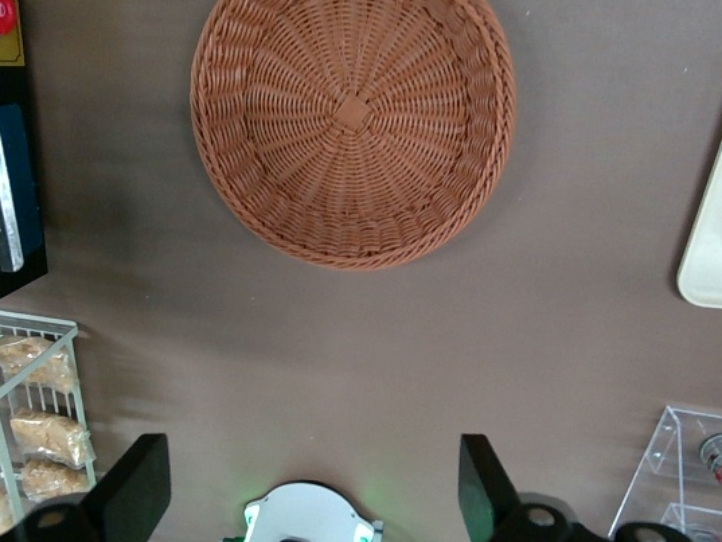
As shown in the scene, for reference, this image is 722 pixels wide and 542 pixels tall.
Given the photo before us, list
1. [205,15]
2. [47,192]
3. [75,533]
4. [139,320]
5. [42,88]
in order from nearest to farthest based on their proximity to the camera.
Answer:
[75,533] < [205,15] < [42,88] < [47,192] < [139,320]

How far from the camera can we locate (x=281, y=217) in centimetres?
53.7

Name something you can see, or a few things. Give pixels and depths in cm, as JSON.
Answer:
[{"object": "basket", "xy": [350, 102], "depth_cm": 50.0}]

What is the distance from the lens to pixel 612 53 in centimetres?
46.4

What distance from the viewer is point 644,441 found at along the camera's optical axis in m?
0.627

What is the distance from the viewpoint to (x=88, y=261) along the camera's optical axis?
62.8cm

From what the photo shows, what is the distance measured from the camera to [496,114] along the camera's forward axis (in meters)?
0.450

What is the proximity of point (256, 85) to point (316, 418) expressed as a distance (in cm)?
41.4

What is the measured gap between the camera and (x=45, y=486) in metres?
0.703

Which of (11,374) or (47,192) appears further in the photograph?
(11,374)

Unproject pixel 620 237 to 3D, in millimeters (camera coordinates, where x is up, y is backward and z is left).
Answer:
(34, -530, -264)

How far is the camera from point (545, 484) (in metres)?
0.673

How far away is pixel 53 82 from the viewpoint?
0.542 meters

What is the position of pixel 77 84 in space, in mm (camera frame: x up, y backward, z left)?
(194, -539, 295)

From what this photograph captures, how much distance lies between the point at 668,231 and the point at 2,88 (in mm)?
663

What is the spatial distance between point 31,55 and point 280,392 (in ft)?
1.526

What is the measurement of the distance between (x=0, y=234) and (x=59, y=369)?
0.727ft

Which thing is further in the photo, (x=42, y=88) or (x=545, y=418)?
(x=545, y=418)
